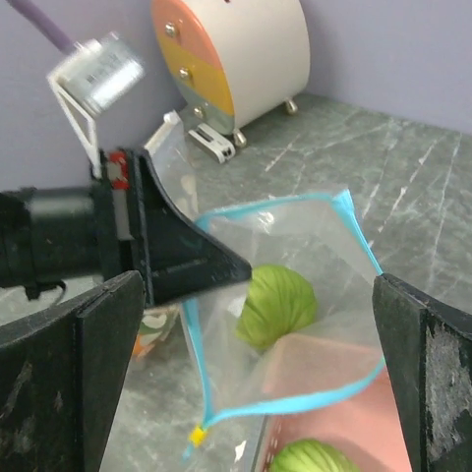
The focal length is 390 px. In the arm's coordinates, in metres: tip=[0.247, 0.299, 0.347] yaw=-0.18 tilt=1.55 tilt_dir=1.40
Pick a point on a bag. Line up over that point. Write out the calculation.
Bag: at (283, 349)
Where the gripper would land: (326, 440)
Error right in the image ≈ -0.032 m
Error up in the image ≈ 0.072 m
Image right, in the arm's axes = (cos(yaw), sin(yaw)) = (cos(-0.18), sin(-0.18)) = (0.984, -0.179)
Image up, in the arm's axes = (-sin(yaw), cos(yaw)) = (0.179, 0.984)
Move = error right * image right + error up * image up = -0.032 * (0.984, -0.179) + 0.072 * (0.179, 0.984) = (-0.019, 0.077) m
Goal = tip + move = (0.247, 0.299) + (-0.019, 0.077) = (0.228, 0.376) m
Distance to move = sqrt((-0.019)^2 + 0.077^2) = 0.079 m
Lined up already (within 0.02 m)? 0.079 >= 0.02, so no
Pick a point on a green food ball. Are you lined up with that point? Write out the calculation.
Green food ball: at (281, 304)
Where the gripper would land: (326, 440)
Error right in the image ≈ -0.033 m
Error up in the image ≈ 0.118 m
Image right, in the arm's axes = (cos(yaw), sin(yaw)) = (cos(-0.18), sin(-0.18)) = (0.984, -0.179)
Image up, in the arm's axes = (-sin(yaw), cos(yaw)) = (0.179, 0.984)
Move = error right * image right + error up * image up = -0.033 * (0.984, -0.179) + 0.118 * (0.179, 0.984) = (-0.011, 0.122) m
Goal = tip + move = (0.247, 0.299) + (-0.011, 0.122) = (0.236, 0.421) m
Distance to move = sqrt((-0.011)^2 + 0.122^2) = 0.122 m
Lined up (within 0.02 m)? 0.122 >= 0.02, so no
